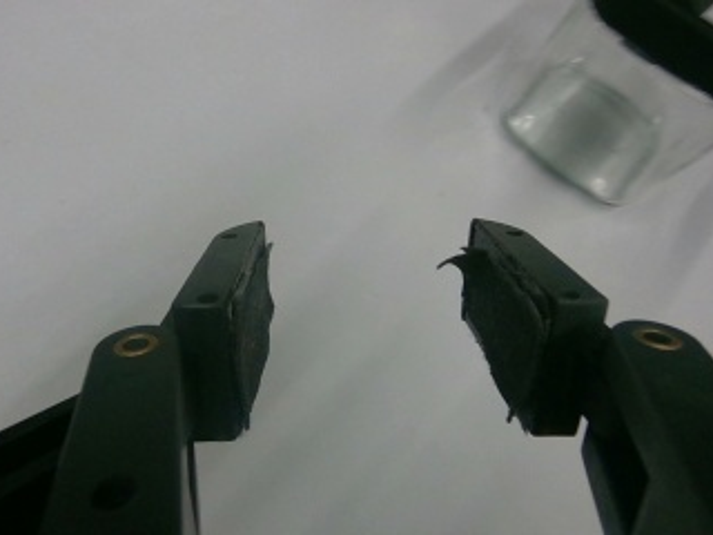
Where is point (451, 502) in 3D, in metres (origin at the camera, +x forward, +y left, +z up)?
(0.163, -0.032, -0.079)

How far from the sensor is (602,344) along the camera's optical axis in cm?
7.7

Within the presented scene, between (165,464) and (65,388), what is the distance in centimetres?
12.4

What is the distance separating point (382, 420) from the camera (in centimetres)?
16.9

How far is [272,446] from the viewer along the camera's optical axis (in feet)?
0.52

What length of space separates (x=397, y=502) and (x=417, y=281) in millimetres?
80

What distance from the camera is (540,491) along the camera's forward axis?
6.74 inches

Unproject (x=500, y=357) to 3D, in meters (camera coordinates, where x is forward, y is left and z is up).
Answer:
(0.094, -0.027, -0.017)

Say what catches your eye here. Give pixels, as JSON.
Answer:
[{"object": "jar", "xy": [629, 114]}]

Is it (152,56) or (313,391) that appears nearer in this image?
(313,391)

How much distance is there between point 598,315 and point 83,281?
16.0 cm

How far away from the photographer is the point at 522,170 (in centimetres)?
22.5

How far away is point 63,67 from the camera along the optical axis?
196 millimetres

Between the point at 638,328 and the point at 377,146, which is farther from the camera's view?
the point at 377,146

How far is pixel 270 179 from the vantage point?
197 mm

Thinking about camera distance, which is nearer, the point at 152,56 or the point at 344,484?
the point at 344,484

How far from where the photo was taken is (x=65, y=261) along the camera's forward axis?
0.547 feet

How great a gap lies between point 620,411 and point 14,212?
194 mm
